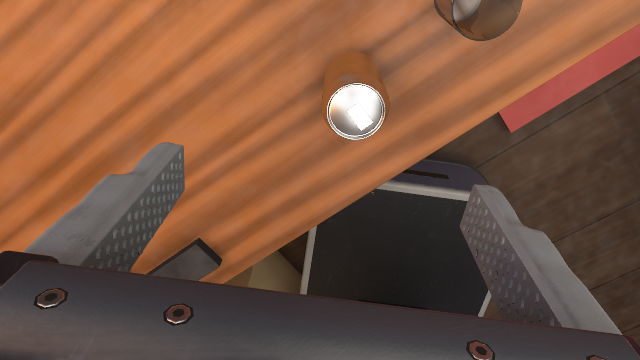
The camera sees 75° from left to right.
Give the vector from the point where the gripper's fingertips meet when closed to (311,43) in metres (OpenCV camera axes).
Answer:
(-0.012, -0.158, 0.313)

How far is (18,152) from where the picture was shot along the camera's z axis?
556 mm

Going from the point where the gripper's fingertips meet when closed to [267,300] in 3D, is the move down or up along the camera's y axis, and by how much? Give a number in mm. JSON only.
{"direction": "down", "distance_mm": 19}

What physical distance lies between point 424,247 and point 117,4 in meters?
0.79

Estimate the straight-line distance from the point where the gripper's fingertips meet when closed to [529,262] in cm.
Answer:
7.6

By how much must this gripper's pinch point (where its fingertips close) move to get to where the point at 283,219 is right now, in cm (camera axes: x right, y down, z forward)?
(-5.4, 5.3, 42.3)

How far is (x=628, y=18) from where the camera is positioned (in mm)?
451

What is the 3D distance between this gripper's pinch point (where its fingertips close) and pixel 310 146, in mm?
374

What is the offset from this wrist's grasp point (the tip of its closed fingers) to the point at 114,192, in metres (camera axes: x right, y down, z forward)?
(-0.062, 0.001, -0.043)

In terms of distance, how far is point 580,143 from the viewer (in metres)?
1.12

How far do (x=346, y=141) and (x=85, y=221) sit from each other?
1.433 feet

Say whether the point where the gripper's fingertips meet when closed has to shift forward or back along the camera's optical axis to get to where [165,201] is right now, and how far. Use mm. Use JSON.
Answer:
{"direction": "back", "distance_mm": 20}

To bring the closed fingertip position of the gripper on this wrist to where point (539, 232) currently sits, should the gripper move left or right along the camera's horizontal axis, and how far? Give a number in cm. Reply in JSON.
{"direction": "right", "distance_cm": 6.7}

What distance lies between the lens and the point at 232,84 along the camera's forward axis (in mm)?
502

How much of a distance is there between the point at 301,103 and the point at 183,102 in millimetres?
145

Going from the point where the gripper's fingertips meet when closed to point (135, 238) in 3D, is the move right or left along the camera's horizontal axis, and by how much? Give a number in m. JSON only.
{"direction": "left", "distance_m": 0.056}

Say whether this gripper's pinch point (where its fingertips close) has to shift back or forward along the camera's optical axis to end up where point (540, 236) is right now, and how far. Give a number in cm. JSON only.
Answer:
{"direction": "back", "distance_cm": 3.4}

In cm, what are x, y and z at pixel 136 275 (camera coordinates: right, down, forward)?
(-3.3, 1.7, 7.5)

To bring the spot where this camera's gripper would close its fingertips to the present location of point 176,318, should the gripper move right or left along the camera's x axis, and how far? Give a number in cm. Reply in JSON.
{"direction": "left", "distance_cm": 2.6}

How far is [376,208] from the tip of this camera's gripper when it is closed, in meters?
0.79
